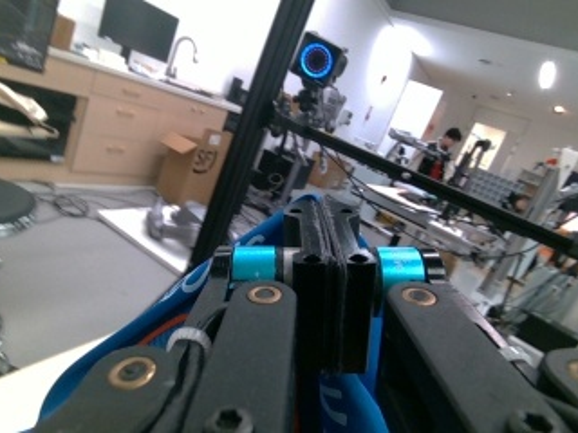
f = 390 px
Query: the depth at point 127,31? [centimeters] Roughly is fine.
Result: 282 cm
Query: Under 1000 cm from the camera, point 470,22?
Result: Yep
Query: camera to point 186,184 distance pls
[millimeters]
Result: 2942 mm
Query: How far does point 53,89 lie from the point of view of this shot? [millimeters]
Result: 2312 mm
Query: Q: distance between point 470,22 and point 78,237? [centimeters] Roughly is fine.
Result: 506 cm
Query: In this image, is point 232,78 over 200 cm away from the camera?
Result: Yep
